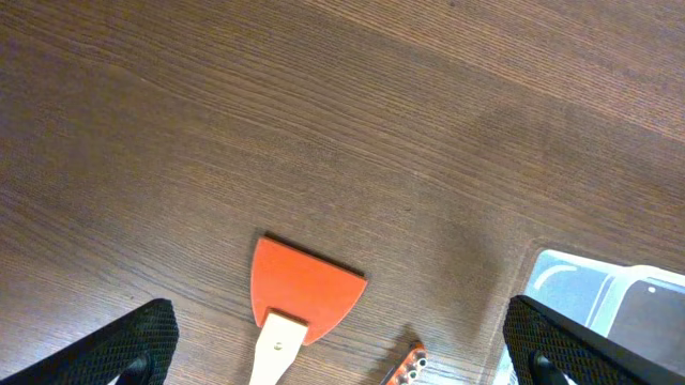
Input: fingertips to the orange scraper, forward component along the gripper's axis only? (Unit: centimetres) No need to be exact.
Output: That'd be 15 centimetres.
Input: Should the end effector go left or right so it's aligned with the orange scraper?
Output: Left, that's it.
